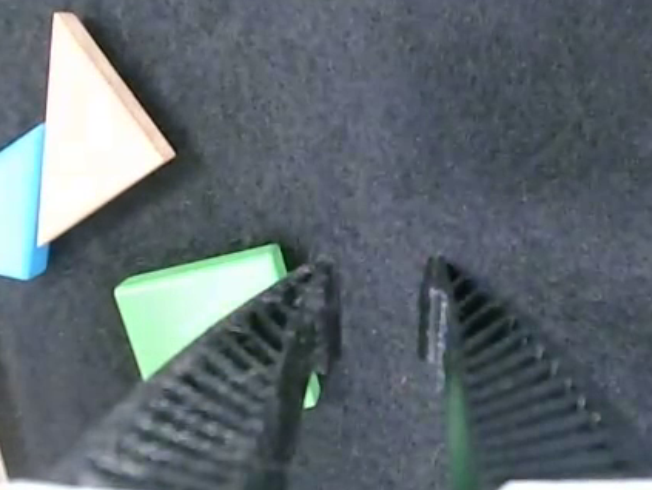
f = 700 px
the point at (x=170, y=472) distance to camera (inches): 3.4
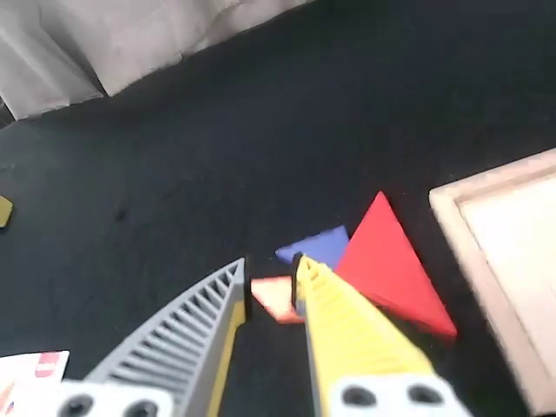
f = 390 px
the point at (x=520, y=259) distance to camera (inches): 8.2
